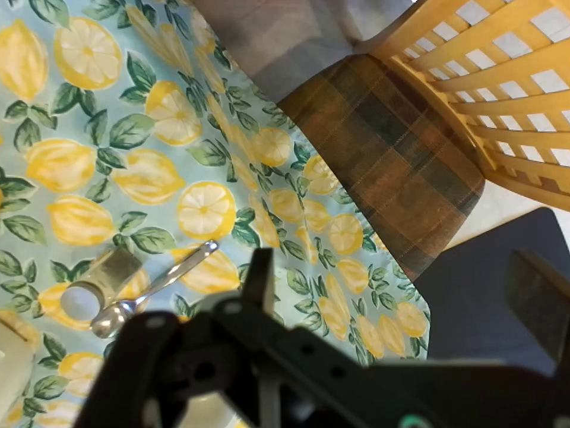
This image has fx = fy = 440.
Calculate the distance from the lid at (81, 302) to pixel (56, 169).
about 171 mm
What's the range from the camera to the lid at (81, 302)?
about 475 mm
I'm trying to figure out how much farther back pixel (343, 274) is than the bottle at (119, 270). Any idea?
about 268 mm
